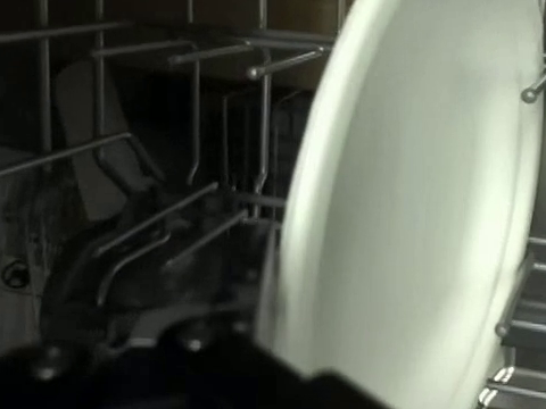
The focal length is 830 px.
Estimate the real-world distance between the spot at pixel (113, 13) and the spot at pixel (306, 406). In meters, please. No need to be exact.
0.31
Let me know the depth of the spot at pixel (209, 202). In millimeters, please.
374
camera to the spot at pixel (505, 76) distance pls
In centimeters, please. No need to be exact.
26
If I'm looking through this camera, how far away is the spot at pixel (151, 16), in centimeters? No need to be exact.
38
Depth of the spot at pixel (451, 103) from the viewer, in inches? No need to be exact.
10
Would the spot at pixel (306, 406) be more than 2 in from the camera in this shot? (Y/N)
Y.
